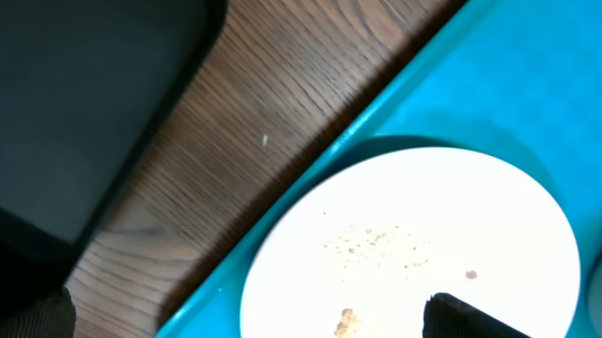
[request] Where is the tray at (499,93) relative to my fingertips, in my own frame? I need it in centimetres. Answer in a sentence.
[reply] To touch the tray at (499,93), the robot must shift its gripper 13.0 centimetres to the right, 2.8 centimetres up and 11.8 centimetres forward.
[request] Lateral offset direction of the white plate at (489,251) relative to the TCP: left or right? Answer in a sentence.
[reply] Relative to my fingers, the white plate is on my right.
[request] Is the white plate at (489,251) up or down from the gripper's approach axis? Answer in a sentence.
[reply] In the gripper frame, pointing straight at the white plate at (489,251) requires the gripper to move down.
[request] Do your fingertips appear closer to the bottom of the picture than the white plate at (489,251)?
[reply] Yes.
